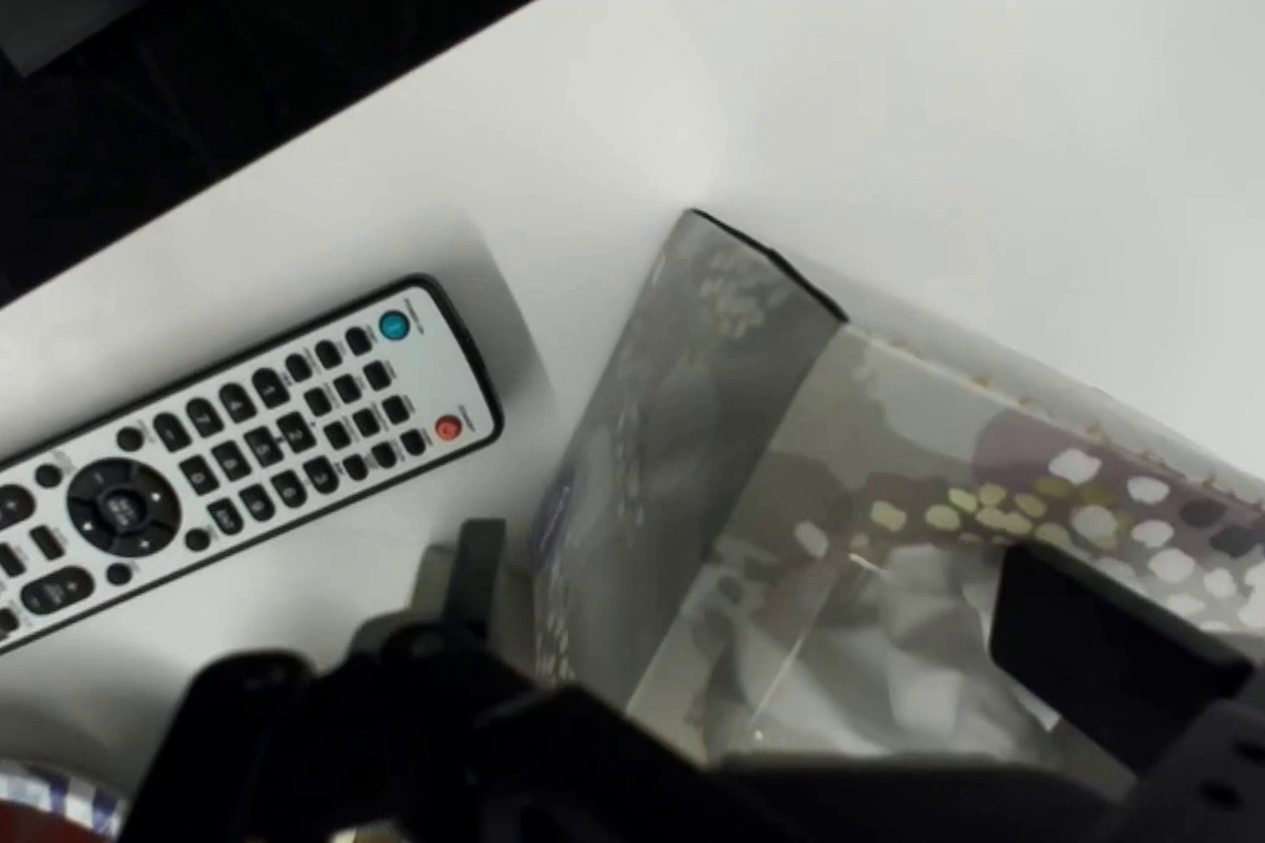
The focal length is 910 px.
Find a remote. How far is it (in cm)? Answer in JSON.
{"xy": [355, 402], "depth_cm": 22.5}
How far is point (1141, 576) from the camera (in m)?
0.150
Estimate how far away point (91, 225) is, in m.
0.930
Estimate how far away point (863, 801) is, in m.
0.091
